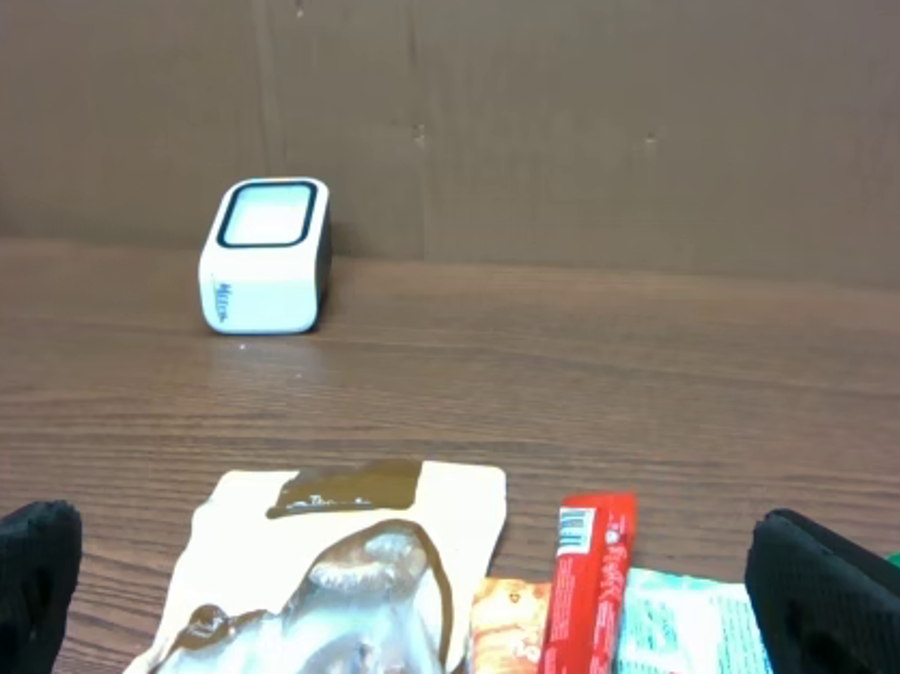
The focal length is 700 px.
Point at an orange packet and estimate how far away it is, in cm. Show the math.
Location: (507, 608)
Edge pixels: (473, 625), (543, 632)
Apparent span = √((543 − 473)² + (632 − 625)²) = 70 px
Physical span ≈ 2.7 cm
Distance from the camera = focal length × physical span / apparent span = 700 × 2.7 / 70 = 27.0 cm
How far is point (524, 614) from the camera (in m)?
0.269
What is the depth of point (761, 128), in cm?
53.4
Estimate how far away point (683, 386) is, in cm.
44.5
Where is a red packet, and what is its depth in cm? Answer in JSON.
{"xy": [599, 515], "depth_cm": 29.4}
